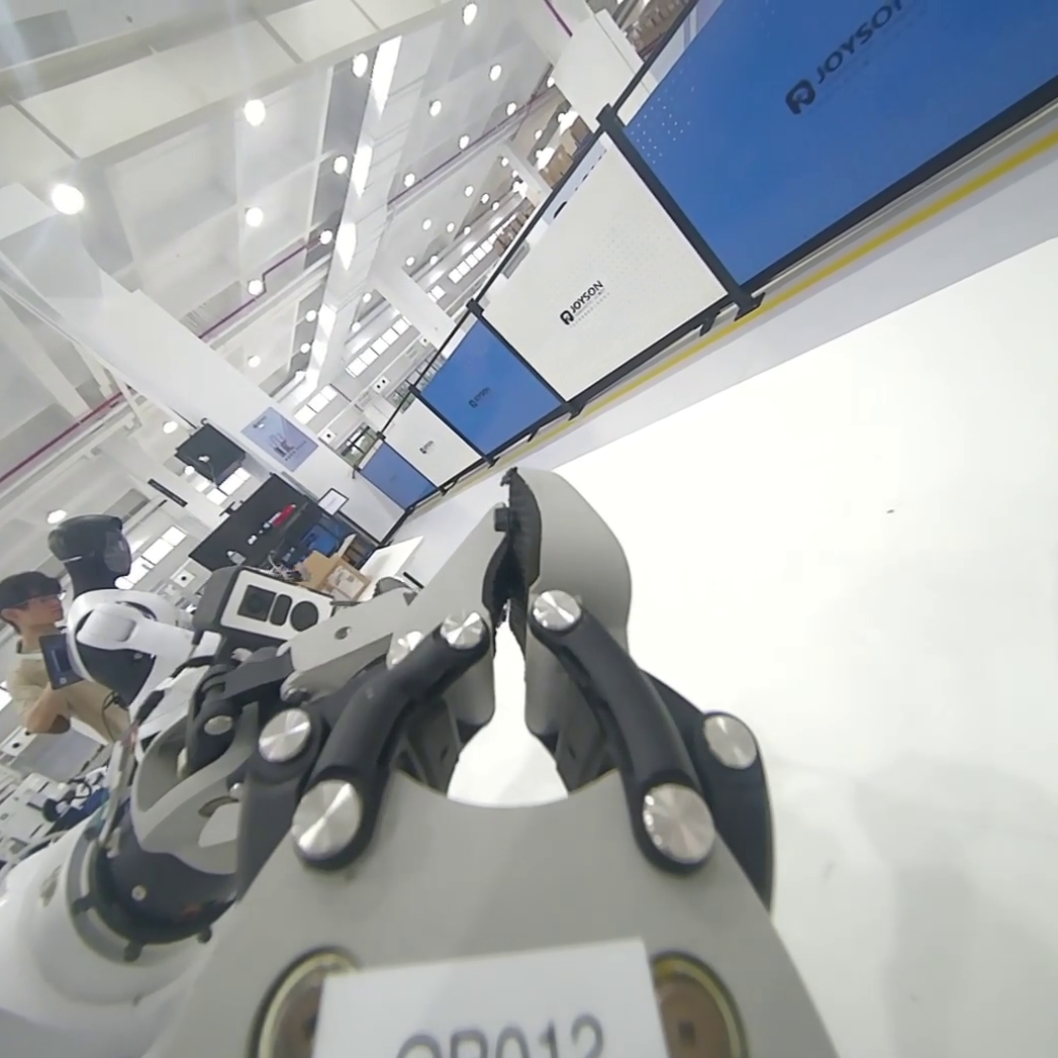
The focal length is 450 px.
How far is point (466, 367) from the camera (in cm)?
331.9
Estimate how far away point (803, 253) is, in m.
1.829
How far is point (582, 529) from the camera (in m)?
0.109
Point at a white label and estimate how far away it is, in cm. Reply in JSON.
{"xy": [580, 1005], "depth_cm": 4.2}
